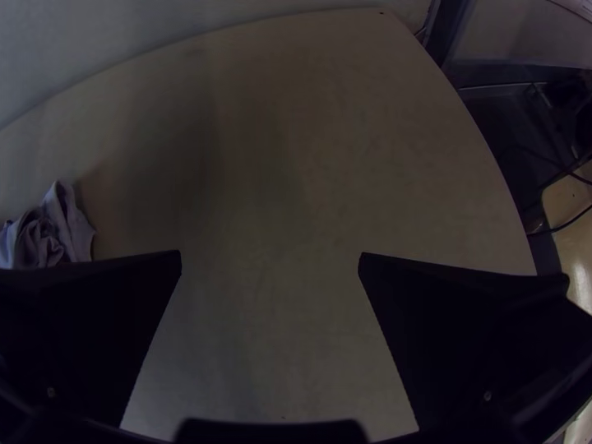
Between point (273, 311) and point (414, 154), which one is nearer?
point (273, 311)

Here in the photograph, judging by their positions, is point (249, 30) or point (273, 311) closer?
point (273, 311)

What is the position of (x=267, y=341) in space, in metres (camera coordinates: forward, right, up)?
(0.217, -0.021, -0.099)

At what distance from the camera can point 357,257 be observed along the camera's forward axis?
0.235m

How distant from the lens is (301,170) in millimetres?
258

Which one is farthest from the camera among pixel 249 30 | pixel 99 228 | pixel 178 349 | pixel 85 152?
pixel 249 30

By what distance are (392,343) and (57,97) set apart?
0.529 m

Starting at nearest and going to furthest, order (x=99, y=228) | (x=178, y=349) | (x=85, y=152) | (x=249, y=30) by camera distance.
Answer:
(x=178, y=349)
(x=99, y=228)
(x=85, y=152)
(x=249, y=30)

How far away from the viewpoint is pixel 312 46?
1.001ft

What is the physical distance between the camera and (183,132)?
27.2 cm

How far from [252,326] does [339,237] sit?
105 millimetres

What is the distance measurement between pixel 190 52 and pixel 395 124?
0.279 m

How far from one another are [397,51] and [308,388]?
39.0 cm

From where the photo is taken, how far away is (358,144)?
0.264 meters

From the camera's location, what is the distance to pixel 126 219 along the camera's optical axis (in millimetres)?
246

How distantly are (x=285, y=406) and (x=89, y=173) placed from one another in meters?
0.317

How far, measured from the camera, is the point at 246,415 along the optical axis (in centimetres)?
19.8

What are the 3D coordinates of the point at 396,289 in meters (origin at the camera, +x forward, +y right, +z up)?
(0.086, 0.032, -0.022)

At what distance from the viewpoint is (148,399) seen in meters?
0.197

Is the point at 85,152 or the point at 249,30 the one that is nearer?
the point at 85,152

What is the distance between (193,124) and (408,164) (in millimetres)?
225

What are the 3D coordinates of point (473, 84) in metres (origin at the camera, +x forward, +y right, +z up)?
(0.581, 0.487, 0.345)

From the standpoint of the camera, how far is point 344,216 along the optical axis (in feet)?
0.804
